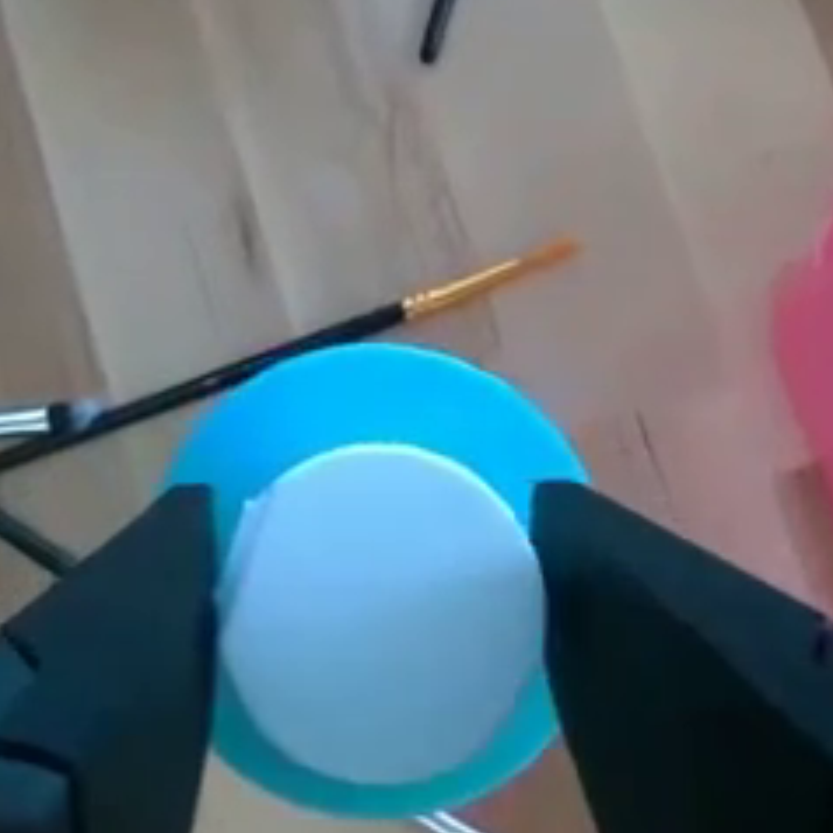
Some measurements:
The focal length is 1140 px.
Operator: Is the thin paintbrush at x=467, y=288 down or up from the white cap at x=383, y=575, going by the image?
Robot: up
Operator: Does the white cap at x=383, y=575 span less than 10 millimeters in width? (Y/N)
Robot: N
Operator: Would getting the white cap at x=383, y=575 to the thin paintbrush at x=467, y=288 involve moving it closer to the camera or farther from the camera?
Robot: farther
